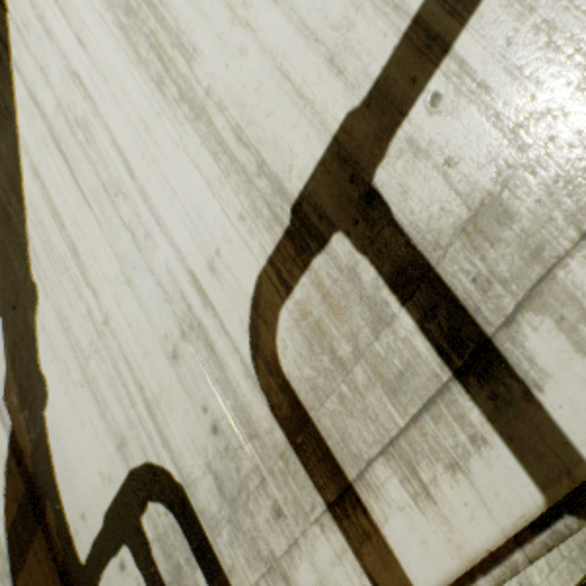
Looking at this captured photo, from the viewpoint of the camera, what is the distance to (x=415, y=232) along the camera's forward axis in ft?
6.40

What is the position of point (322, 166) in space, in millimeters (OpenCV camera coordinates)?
(119, -459, 2251)

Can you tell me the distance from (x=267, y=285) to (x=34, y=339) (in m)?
2.52

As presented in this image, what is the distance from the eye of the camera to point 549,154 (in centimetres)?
156

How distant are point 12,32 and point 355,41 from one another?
10.0 ft

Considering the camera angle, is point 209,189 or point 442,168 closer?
point 442,168

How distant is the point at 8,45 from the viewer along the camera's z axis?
4.37 meters

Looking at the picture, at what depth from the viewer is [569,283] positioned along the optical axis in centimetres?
156

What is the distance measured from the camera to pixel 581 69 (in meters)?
1.47

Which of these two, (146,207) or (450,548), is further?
(146,207)

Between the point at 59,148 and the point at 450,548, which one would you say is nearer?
the point at 450,548

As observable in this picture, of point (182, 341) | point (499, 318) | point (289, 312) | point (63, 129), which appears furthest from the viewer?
point (63, 129)

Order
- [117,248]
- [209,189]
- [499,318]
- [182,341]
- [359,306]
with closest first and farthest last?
[499,318] → [359,306] → [209,189] → [182,341] → [117,248]

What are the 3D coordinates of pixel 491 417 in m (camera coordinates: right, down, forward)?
(0.60, 0.37, 1.80)

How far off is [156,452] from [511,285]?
2.28 meters

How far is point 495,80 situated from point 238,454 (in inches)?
75.5

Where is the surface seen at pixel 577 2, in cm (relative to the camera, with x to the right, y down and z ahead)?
(73, -75, 146)

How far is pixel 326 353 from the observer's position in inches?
91.9

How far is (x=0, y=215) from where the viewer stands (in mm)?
4761

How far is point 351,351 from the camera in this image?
2231 millimetres

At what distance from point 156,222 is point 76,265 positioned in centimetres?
95

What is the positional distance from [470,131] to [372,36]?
0.52 m

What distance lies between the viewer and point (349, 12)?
207 cm
